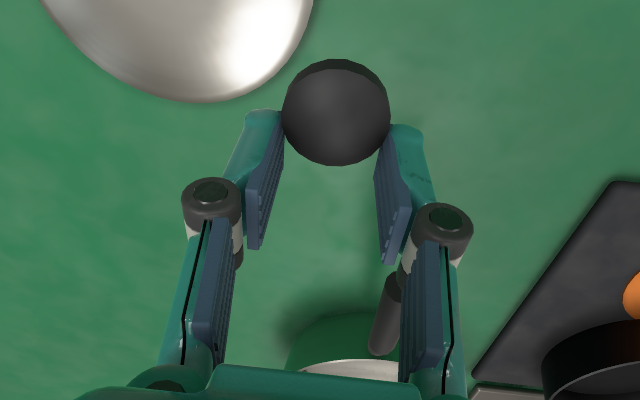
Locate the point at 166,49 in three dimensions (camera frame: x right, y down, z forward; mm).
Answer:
(-85, -83, 222)

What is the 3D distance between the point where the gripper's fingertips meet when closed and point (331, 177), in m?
0.150

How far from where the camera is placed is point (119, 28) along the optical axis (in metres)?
0.216

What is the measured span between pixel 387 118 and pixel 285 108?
3.3 centimetres

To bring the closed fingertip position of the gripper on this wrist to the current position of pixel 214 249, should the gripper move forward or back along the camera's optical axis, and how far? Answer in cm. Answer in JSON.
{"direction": "back", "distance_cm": 4.6}

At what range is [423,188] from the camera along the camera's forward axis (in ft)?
0.371

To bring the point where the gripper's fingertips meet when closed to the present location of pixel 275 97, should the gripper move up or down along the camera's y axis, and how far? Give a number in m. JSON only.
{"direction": "up", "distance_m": 0.053}

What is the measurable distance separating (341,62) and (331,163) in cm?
3.4

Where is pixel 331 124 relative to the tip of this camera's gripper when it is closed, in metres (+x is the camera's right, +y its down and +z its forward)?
(0.000, -0.013, -0.010)

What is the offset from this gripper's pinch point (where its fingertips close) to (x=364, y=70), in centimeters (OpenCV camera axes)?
(1.0, -3.0, -1.2)

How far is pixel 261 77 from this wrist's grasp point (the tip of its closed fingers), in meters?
0.119

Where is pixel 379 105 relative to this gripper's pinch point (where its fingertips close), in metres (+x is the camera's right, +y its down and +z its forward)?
(0.015, -0.019, -0.011)

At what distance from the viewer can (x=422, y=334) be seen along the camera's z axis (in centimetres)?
8.1

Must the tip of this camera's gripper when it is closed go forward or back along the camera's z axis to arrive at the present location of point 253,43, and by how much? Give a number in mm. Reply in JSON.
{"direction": "forward", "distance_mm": 81}

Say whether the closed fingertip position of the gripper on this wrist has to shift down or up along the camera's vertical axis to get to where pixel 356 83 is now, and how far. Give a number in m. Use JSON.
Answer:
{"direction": "up", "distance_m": 0.025}

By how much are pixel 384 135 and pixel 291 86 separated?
0.034m

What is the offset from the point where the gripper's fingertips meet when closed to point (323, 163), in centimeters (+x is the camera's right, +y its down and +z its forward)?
(-0.2, -0.3, 0.6)

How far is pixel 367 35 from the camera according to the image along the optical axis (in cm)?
22.0

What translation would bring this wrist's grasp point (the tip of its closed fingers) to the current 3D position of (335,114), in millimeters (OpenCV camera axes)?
(1, -16, -13)

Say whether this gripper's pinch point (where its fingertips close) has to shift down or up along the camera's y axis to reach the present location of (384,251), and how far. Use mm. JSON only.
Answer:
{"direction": "down", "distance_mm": 26}
